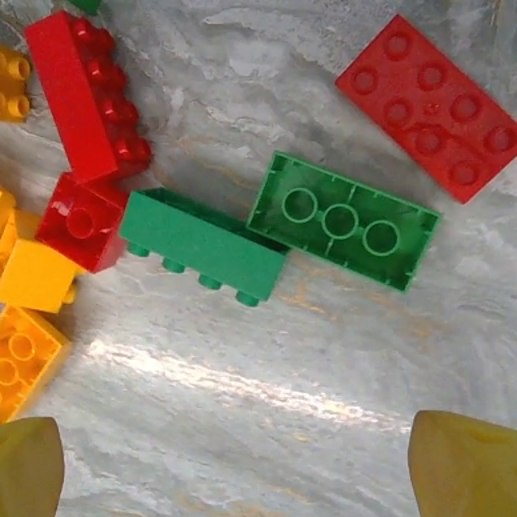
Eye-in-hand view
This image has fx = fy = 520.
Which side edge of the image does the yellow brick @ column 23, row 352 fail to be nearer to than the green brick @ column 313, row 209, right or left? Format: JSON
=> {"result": "right"}
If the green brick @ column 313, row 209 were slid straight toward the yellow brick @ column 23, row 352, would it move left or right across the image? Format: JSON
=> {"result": "left"}
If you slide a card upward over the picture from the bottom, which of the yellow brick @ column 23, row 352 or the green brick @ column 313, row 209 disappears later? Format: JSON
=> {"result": "the green brick"}
